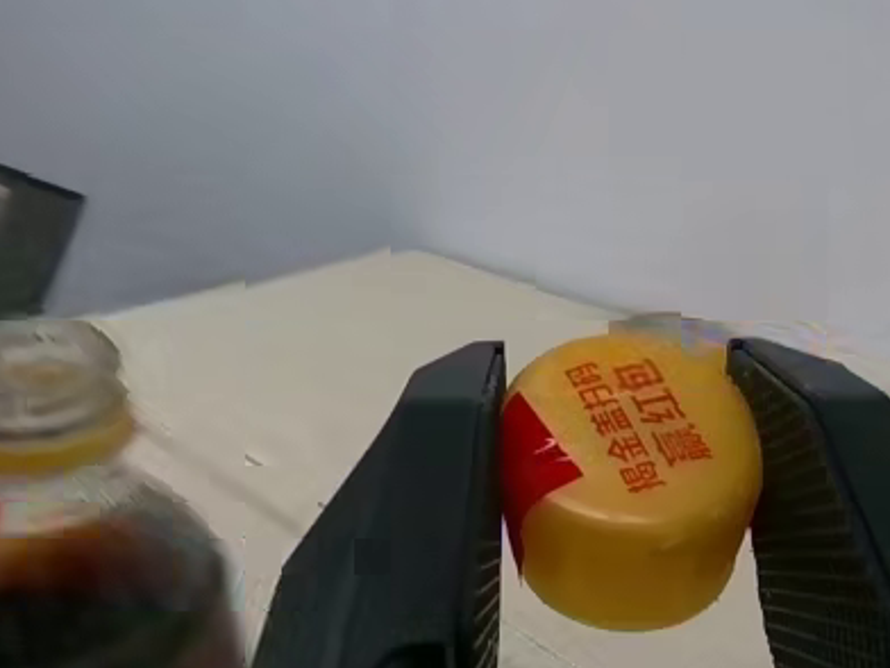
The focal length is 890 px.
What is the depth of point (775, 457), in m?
0.08
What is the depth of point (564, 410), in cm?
8.6
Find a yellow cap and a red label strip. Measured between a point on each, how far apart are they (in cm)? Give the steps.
Yellow cap: pixel (630, 437), depth ≈ 8.3 cm
Red label strip: pixel (539, 466), depth ≈ 8.1 cm
Gap across the image ≈ 0.9 cm
Depth gap = 8.3 − 8.1 = 0.2 cm
Total distance = √(gap across the image² + depth gap²) = √(0.9² + 0.2²) = 0.9 cm
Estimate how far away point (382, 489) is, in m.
0.07
